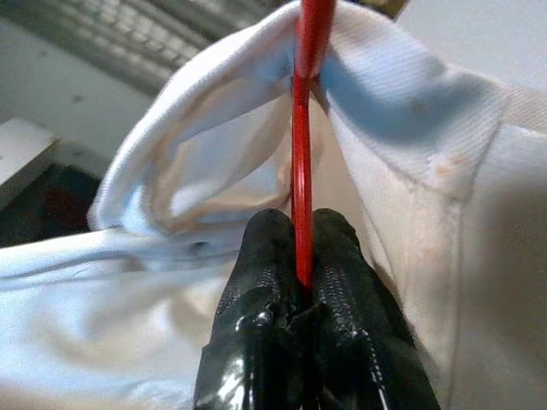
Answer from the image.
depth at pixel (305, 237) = 0.070 m
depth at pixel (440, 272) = 0.068 m
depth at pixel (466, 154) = 0.067 m
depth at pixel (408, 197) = 0.077 m
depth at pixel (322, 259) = 0.069 m
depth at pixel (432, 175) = 0.071 m
